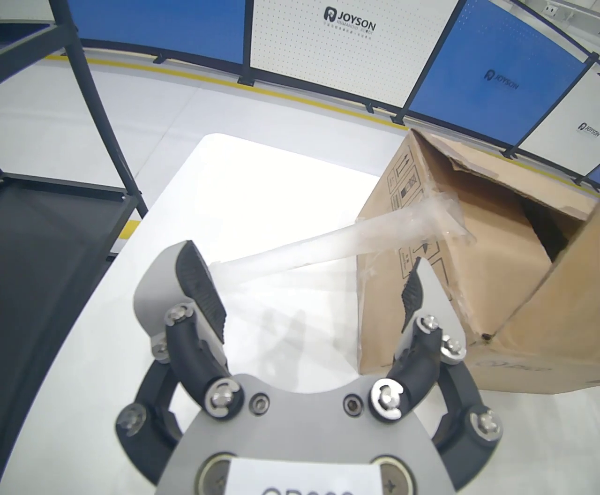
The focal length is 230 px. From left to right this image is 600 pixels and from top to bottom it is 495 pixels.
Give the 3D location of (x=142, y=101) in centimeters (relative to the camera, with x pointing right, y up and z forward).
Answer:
(-114.9, 103.8, 150.0)

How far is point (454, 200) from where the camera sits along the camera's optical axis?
17.6 cm

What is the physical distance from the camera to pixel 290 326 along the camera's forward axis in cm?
26.1

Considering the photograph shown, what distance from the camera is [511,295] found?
0.461 feet

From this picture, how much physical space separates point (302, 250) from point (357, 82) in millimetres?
2275

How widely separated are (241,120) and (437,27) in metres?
1.636

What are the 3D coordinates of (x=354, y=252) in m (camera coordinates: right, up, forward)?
(0.043, -0.004, 0.193)

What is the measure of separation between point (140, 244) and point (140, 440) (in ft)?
0.893

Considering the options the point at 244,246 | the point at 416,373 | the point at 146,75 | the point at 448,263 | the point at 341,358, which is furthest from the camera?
the point at 146,75

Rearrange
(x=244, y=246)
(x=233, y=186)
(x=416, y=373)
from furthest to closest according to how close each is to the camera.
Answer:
(x=233, y=186) → (x=244, y=246) → (x=416, y=373)

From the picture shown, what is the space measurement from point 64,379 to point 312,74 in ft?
7.777

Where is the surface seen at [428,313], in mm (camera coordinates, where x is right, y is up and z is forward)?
(50, -26, 89)

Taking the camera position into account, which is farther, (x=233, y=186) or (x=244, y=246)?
(x=233, y=186)

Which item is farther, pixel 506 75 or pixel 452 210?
pixel 506 75

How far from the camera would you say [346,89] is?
1.958 meters

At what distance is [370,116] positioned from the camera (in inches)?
79.86

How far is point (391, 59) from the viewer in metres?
1.745

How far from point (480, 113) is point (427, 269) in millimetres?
2833

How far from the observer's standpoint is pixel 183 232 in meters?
0.299

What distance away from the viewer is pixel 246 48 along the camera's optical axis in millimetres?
1747

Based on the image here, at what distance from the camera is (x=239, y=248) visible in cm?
30.6

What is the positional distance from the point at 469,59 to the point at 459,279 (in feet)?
8.315

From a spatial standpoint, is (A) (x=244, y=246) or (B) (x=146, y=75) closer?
(A) (x=244, y=246)
